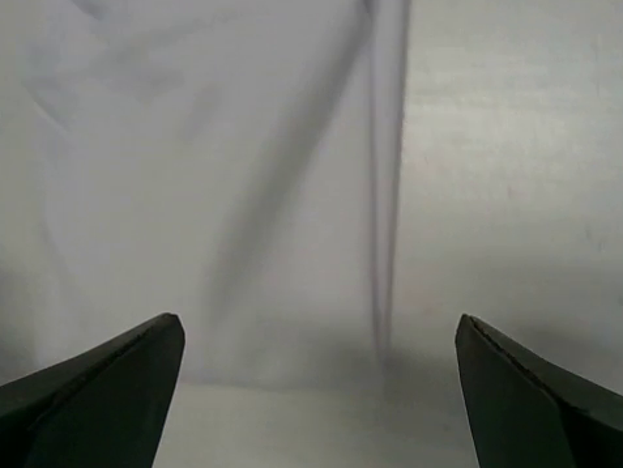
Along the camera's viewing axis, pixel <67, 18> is 30 cm out.
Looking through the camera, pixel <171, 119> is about 28 cm away.
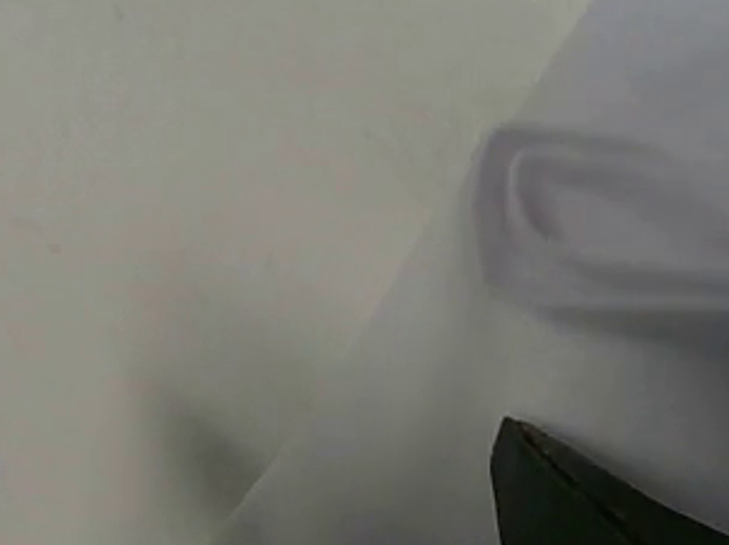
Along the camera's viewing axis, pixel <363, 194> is 18 cm out.
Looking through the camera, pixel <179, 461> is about 20 cm away.
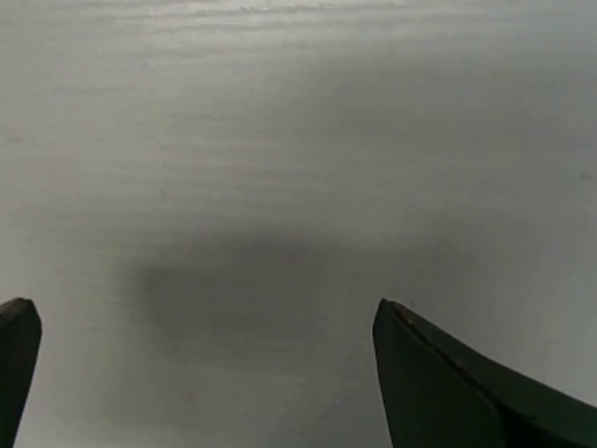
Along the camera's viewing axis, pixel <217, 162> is 18 cm out.
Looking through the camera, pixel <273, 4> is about 16 cm away.
